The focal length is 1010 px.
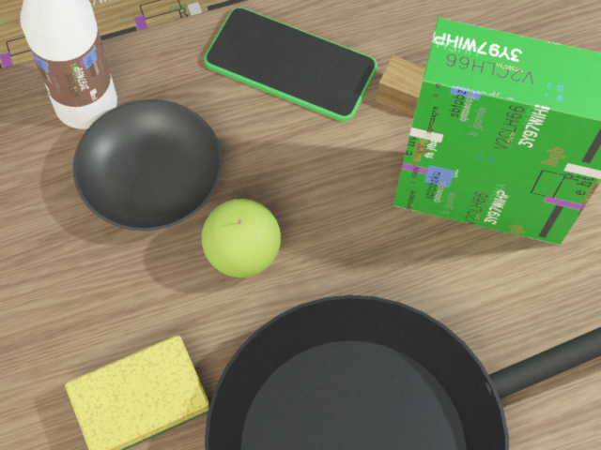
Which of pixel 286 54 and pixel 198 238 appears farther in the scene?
pixel 286 54

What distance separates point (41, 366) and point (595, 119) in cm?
49.4

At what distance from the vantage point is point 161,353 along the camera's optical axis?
843 mm

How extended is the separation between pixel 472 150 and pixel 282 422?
0.897 ft

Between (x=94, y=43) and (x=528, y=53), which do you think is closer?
(x=528, y=53)

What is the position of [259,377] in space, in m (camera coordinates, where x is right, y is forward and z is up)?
(-0.034, 0.849, -0.128)

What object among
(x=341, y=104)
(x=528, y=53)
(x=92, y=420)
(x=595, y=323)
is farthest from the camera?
(x=341, y=104)

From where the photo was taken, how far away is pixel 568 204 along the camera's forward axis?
2.774ft

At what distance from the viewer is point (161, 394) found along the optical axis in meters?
0.828

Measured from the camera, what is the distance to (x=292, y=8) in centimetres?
101.8

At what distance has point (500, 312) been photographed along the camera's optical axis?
88.9 centimetres

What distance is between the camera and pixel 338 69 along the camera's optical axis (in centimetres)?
98.0

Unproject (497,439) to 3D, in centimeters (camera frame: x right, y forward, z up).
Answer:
(15.7, 80.6, -17.1)

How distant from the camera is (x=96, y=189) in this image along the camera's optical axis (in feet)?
3.012

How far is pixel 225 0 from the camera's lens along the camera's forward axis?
189.5cm

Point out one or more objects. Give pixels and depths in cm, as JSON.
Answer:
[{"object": "bowl", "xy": [147, 165], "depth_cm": 93.8}, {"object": "block", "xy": [401, 85], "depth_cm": 94.4}]

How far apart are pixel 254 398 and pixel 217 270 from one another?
0.123m

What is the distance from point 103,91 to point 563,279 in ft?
1.473
